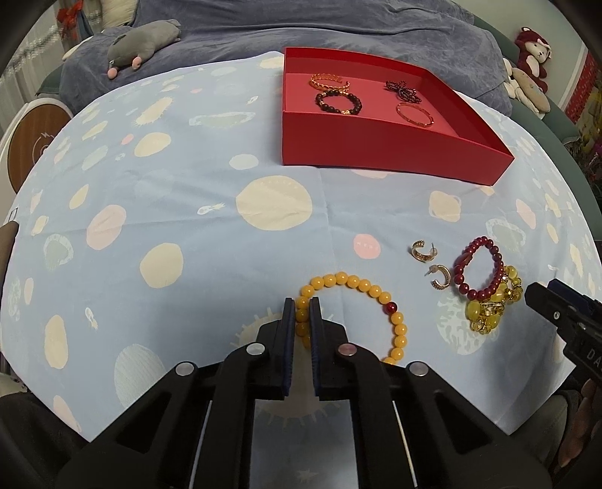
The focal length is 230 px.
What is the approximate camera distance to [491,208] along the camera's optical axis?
0.584ft

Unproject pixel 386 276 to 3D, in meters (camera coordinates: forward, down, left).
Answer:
(0.139, 0.020, -0.054)

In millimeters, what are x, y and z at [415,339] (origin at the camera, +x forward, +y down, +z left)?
(120, 58, -69)

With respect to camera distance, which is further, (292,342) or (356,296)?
(356,296)

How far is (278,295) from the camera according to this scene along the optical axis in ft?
0.427

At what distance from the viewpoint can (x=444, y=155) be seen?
0.541 feet

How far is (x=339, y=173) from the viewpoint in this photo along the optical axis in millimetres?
180

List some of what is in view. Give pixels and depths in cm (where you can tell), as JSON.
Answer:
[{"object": "dark bead bracelet", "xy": [339, 104]}, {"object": "gold chain bracelet", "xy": [326, 81]}, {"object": "thin orange bangle", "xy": [415, 114]}, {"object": "orange bead bracelet", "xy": [361, 286]}, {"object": "pale blue cloth", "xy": [188, 211], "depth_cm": 15.5}]

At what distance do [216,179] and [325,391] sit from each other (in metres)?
0.164

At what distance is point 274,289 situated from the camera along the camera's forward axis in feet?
0.432

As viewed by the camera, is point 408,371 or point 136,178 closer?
point 408,371

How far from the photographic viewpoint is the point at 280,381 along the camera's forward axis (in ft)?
0.211

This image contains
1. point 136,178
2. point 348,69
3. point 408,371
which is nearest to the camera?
point 408,371

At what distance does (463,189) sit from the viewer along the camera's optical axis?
0.186 metres

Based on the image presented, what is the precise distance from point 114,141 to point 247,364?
0.314 meters

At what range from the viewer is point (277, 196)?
6.47 inches

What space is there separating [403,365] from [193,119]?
0.980 feet

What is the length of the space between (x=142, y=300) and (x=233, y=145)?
0.495 ft
